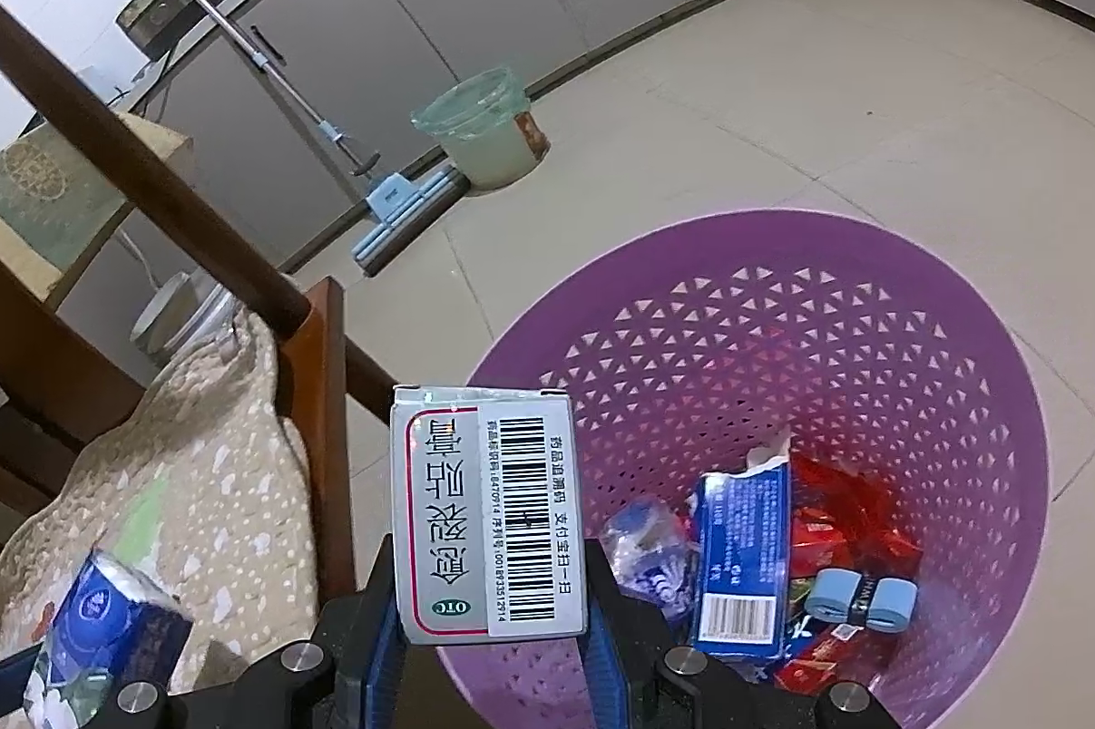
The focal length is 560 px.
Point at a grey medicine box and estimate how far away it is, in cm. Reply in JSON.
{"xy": [487, 517], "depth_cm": 9.9}
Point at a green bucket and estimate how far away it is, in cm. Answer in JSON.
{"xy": [484, 131], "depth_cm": 109.5}
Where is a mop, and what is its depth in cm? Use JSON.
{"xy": [398, 207], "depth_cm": 125.3}
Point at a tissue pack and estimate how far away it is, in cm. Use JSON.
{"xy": [106, 642], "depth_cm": 12.6}
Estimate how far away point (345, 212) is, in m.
1.532
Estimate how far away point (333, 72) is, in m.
1.238
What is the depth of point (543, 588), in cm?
9.5
